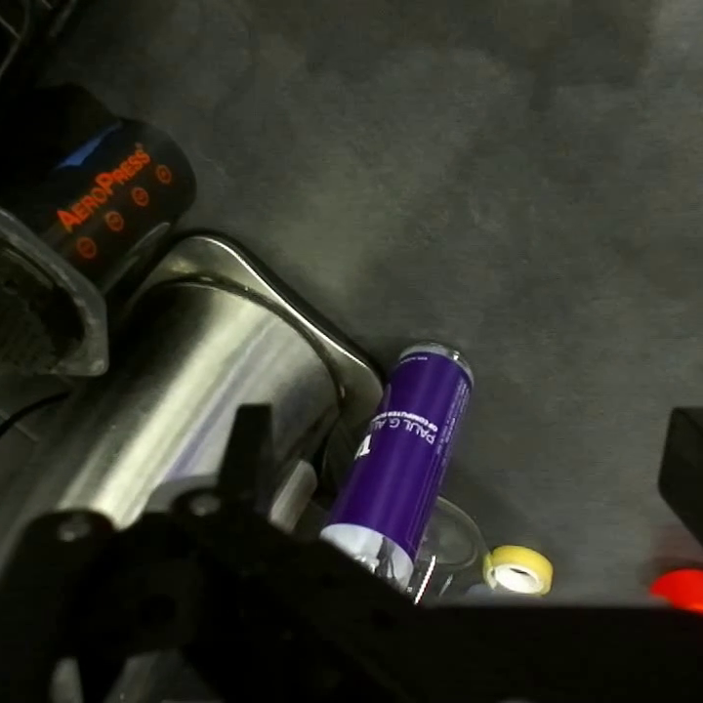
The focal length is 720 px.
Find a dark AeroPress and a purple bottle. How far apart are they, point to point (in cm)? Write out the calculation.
Dark AeroPress: at (103, 201), depth ≈ 35.2 cm
Purple bottle: at (402, 449), depth ≈ 36.3 cm
Difference across the image ≈ 19.3 cm
Depth difference = 36.3 - 35.2 = 1.1 cm
Straight-line distance = √(difference across the image² + depth difference²) = √(19.3² + 1.1²) = 19.3 cm
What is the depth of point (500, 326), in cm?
39.6
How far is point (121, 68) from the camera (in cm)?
37.6
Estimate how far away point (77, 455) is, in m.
0.37
